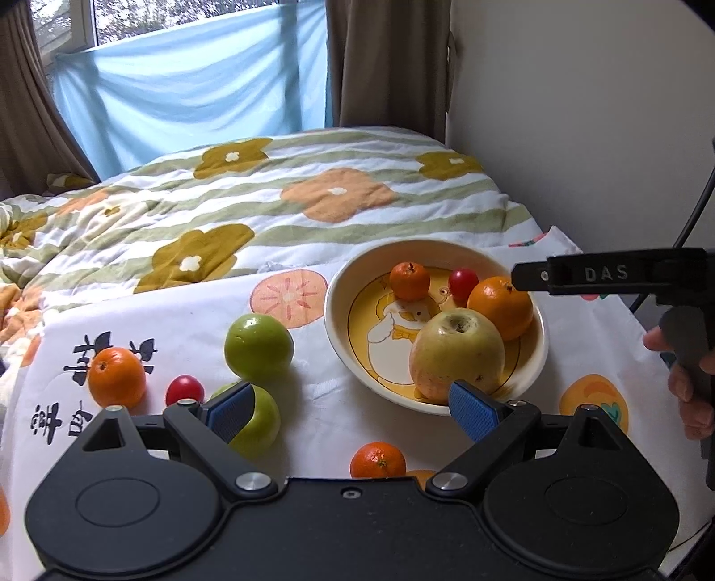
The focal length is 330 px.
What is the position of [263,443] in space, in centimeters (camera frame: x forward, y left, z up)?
(20.5, 5.9, -9.0)

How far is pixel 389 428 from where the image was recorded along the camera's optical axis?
0.790ft

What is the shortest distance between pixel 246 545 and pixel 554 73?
110.9cm

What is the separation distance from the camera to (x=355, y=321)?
30.2 centimetres

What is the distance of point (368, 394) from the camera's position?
0.855ft

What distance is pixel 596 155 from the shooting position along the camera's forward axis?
0.624 m

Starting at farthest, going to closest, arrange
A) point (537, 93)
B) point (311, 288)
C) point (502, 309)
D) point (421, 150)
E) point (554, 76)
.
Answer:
1. point (421, 150)
2. point (537, 93)
3. point (554, 76)
4. point (311, 288)
5. point (502, 309)

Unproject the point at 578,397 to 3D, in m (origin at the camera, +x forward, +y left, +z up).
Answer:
(0.250, -0.209, -0.081)

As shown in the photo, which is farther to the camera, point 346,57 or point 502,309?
point 346,57

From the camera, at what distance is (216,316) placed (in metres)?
0.316

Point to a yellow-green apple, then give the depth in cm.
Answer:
(455, 352), 21.3 cm

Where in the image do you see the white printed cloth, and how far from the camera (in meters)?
[178, 313], 0.319 meters

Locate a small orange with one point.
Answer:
(378,460)

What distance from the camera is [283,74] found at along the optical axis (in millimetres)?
1196

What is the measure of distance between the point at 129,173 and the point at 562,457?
141.1 centimetres

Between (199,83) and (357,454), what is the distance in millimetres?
1566

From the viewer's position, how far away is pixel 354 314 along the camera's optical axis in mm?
308

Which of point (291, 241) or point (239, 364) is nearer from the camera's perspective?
point (239, 364)

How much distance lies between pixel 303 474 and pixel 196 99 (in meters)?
1.558

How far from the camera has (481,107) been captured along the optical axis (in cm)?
102.6

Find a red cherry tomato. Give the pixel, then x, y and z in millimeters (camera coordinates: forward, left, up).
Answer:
(462, 281), at (310, -107, 27)

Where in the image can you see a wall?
(581,111)

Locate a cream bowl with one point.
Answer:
(333, 308)
